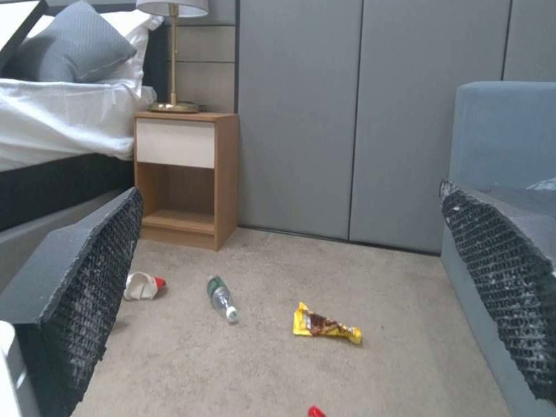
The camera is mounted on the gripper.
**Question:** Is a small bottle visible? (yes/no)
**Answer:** Yes

